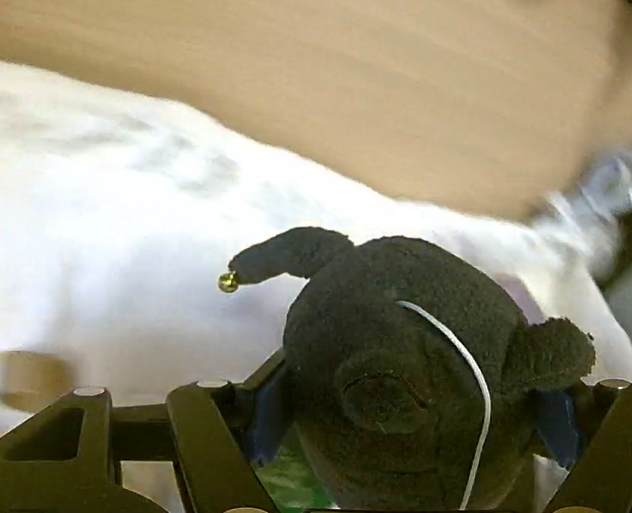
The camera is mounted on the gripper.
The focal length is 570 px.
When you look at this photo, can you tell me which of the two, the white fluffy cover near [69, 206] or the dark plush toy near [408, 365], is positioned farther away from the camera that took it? the white fluffy cover
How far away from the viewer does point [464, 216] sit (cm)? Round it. approximately 49 centimetres
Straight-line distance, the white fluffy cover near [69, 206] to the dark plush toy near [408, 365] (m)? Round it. approximately 0.26 metres
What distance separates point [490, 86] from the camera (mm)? approximately 411 millimetres
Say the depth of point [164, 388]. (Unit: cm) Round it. approximately 33 centimetres
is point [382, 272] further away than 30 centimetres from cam no
